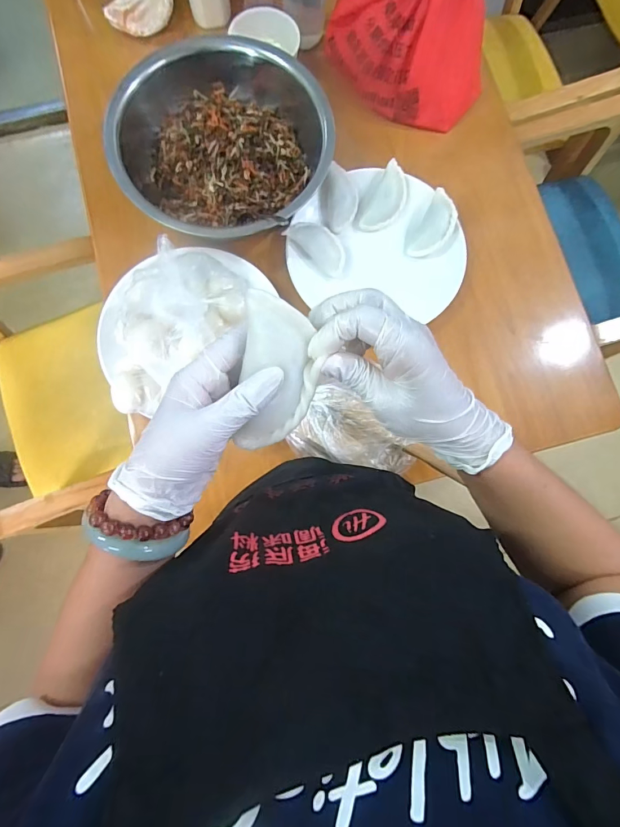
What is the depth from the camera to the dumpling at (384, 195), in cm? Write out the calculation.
Edges: (400, 167), (359, 230)
Physical size across the view ~ 12.7 cm
Size in the image = sqrt((400 - 359)**2 + (230 - 167)**2) = 75 px
Focal length ~ 410 px
Depth = focal length * physical size / size in the image = 410 * 12.7 / 75 = 69.4 cm
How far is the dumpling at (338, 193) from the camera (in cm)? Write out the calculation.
Edges: (335, 162), (335, 234)
Physical size across the view ~ 11.8 cm
Size in the image = 234 - 162 = 72 px
Depth = focal length * physical size / size in the image = 410 * 11.8 / 72 = 67.2 cm
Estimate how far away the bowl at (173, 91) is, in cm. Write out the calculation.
Edges: (103, 137), (336, 137)
Physical size across the view ~ 36.6 cm
Size in the image = 336 - 103 = 233 px
Depth = focal length * physical size / size in the image = 410 * 36.6 / 233 = 64.4 cm
